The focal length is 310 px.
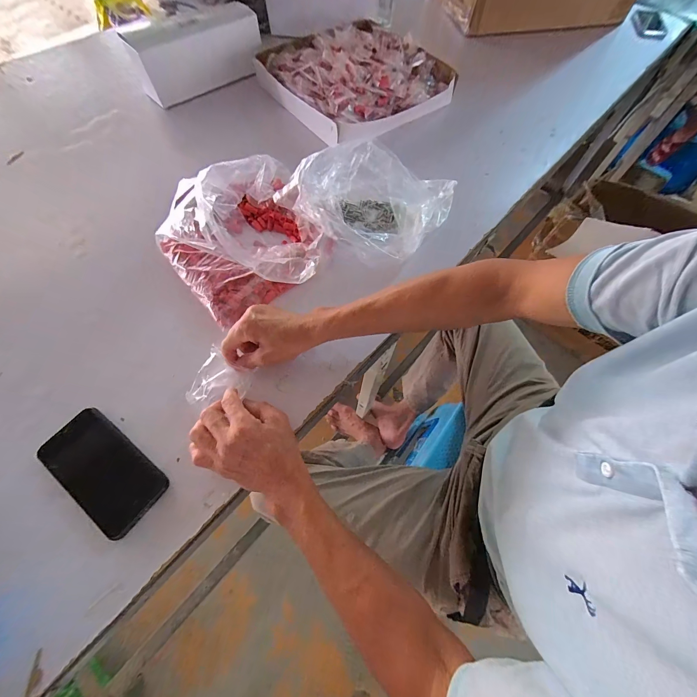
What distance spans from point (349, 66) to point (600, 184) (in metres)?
1.005

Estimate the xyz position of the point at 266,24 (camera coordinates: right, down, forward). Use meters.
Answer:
(-0.241, -0.954, 0.906)

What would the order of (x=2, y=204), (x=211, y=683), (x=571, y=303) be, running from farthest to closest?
1. (x=211, y=683)
2. (x=2, y=204)
3. (x=571, y=303)

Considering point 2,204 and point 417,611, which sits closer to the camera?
point 417,611

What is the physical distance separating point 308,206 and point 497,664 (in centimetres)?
55.3

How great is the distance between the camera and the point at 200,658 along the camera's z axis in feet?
2.906

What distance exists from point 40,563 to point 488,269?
1.909 ft

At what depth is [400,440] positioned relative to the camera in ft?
2.908

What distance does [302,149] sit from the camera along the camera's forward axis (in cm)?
82.2

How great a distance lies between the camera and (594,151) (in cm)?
147.2

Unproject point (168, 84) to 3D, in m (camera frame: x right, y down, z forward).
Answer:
(-0.419, -0.613, 0.715)

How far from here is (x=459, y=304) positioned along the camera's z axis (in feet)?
1.179

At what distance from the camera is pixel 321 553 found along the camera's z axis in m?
0.312

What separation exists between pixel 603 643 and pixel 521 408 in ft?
1.246

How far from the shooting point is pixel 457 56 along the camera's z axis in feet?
3.485

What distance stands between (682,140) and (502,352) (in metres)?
2.099

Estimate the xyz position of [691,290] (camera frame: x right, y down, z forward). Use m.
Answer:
(0.248, -0.042, 0.222)

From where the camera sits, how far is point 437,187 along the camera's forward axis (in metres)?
0.560

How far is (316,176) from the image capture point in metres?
0.510

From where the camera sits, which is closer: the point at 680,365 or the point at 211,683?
the point at 680,365

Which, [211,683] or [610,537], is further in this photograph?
[211,683]

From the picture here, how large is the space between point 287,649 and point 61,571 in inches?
36.29

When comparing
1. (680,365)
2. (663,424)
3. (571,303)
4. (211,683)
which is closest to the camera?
(663,424)
